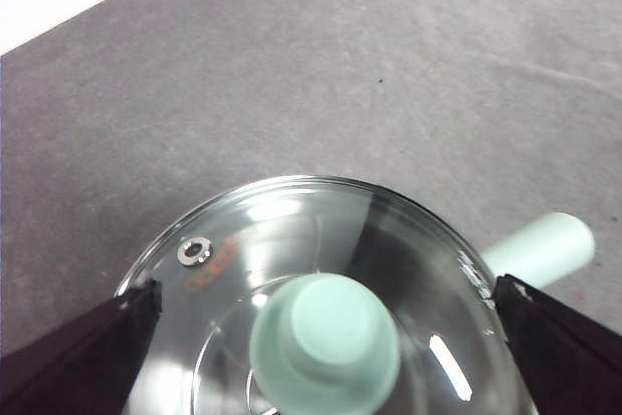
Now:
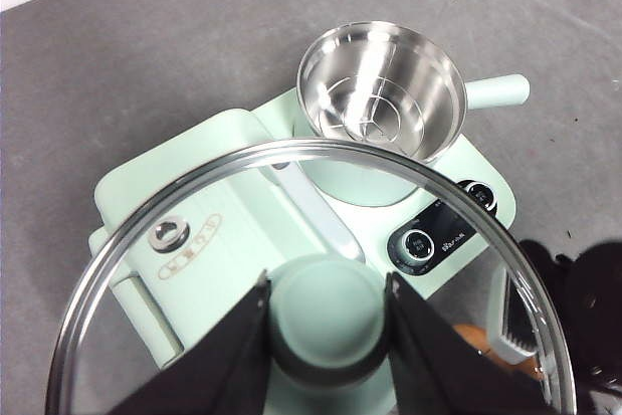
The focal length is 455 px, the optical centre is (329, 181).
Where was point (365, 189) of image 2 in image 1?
out of view
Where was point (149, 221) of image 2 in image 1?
moved
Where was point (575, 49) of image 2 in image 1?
[565, 113]
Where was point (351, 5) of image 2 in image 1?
[236, 126]
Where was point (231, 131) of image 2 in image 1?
out of view
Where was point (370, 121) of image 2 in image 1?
hidden
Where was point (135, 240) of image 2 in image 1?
moved
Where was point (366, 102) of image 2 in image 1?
hidden
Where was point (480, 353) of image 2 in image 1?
on the gripper
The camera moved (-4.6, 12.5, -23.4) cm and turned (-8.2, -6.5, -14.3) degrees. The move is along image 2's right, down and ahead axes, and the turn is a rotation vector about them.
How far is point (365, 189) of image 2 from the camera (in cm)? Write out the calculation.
Match in image 1: out of view, so can't triangulate
Depth by eye ≈ 41.7 cm
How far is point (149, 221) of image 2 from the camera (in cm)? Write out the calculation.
Match in image 1: it moved, so can't triangulate
Depth by eye ≈ 16.3 cm
